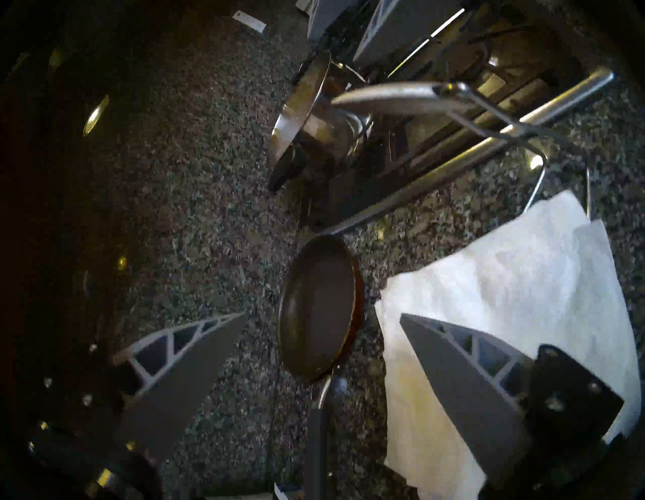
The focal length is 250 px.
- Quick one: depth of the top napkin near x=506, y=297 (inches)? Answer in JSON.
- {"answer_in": 5.6}
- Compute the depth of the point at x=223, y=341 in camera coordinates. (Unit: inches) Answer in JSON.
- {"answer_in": 3.6}
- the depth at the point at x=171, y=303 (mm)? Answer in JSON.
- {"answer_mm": 383}
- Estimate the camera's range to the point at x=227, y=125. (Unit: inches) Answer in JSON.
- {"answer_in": 21.2}
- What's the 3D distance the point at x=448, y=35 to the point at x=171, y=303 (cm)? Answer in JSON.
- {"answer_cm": 58.7}
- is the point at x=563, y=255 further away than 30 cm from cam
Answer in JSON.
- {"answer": false}
